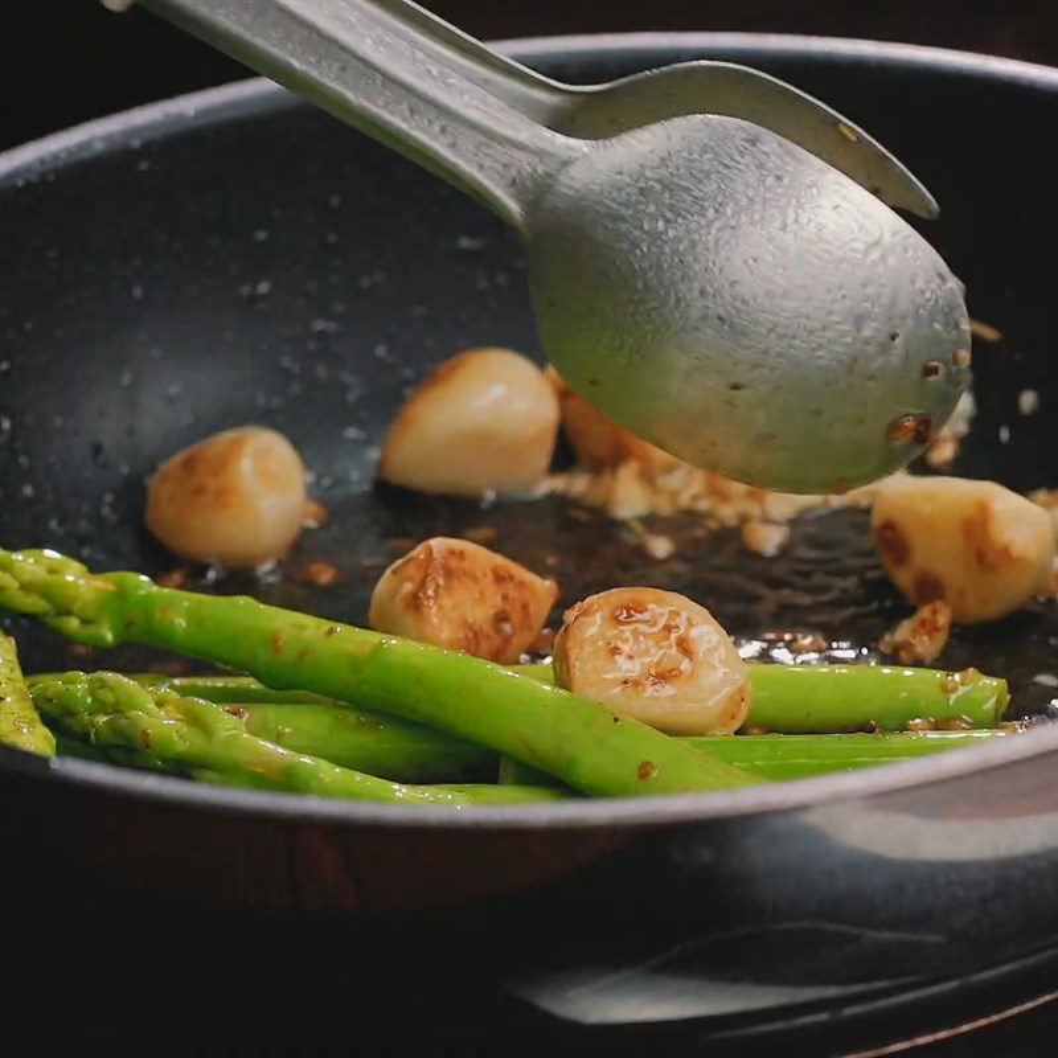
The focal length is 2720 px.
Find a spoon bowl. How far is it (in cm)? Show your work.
Position in the image: (745, 306)
Edge pixels: (538, 199), (951, 409)
Span in pixels = √((951 − 538)² + (409 − 199)²) = 463 px
Actual span ≈ 6.3 cm
Distance = focal length × actual span ÷ span in pixels = 2720 × 6.3 ÷ 463 = 37.0 cm
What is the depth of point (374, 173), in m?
0.466
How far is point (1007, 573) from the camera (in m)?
0.401
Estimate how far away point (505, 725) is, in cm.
34.3
